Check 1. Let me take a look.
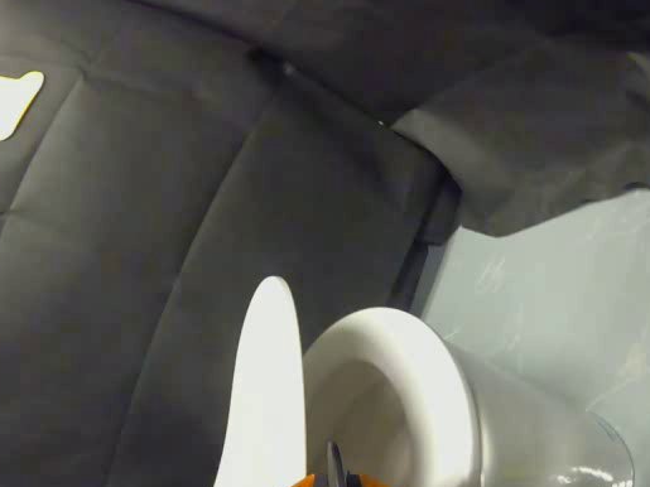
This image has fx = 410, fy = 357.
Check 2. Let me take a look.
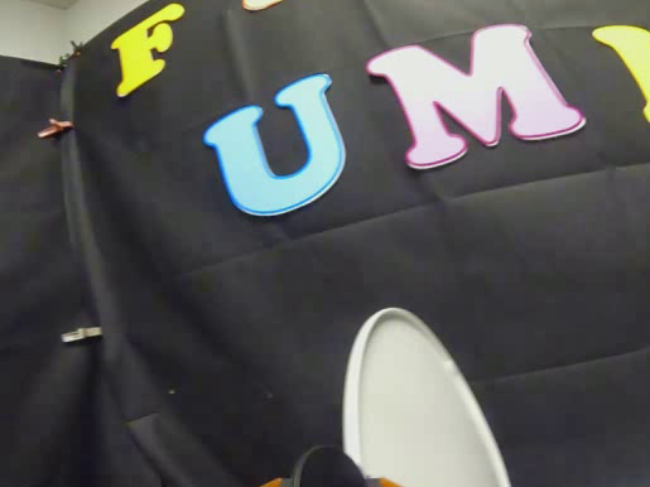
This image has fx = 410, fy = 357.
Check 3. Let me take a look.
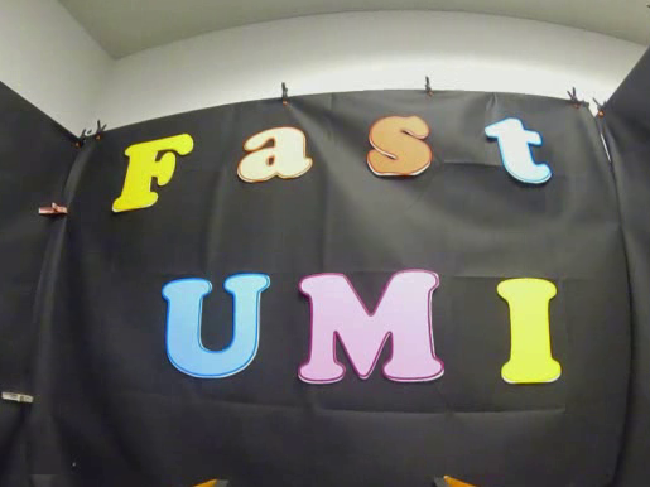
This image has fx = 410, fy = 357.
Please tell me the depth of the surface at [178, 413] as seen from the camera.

94.1 cm

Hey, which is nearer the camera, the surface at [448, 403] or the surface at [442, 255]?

the surface at [448, 403]

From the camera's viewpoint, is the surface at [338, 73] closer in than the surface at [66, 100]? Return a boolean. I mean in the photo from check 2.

true

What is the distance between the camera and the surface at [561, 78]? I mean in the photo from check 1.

54.7 cm

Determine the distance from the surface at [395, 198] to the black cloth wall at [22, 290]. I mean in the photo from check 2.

94.3 cm

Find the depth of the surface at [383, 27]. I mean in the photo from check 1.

64.0 cm

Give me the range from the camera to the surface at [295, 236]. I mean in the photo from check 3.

114.3 cm

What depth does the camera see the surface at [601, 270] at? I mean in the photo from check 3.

100.2 cm

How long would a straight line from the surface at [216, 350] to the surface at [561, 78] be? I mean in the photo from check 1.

83.4 cm

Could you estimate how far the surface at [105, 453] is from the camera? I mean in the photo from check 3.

92.1 cm

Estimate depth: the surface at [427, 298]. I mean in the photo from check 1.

100.3 cm

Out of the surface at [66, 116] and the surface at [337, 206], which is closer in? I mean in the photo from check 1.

the surface at [66, 116]

